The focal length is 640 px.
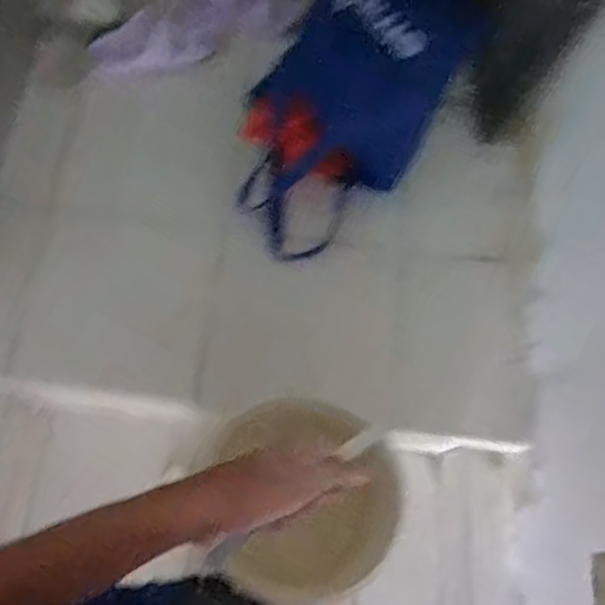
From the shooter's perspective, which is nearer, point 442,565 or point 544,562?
point 544,562

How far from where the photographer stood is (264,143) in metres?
1.10

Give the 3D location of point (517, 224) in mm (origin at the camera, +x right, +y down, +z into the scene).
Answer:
(349, -127, 1067)

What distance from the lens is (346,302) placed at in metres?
1.12

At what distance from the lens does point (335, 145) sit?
43.95 inches

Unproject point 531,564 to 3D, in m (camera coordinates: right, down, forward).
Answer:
(0.360, 0.412, 1.029)

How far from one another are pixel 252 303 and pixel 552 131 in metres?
0.56

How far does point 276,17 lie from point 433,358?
2.475ft

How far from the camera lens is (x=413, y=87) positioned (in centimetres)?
112.1

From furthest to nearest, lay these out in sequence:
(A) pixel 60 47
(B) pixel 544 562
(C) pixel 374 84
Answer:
(A) pixel 60 47 → (C) pixel 374 84 → (B) pixel 544 562

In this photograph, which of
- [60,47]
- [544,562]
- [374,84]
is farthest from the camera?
[60,47]

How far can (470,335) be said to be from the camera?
109.3 cm

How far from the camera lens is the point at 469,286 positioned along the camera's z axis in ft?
3.59

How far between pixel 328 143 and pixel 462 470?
61.4 cm

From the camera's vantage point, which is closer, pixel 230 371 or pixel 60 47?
pixel 230 371

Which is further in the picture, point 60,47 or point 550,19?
point 60,47

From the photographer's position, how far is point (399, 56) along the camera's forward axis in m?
1.12

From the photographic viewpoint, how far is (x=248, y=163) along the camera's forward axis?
109.7 cm

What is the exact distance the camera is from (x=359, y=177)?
1.12 m

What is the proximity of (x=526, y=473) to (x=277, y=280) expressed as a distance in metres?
0.52

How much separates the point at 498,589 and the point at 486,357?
377mm

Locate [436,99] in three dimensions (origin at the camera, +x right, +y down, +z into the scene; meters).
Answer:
(0.230, -0.349, 1.119)

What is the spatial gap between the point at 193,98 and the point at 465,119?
1.881 feet
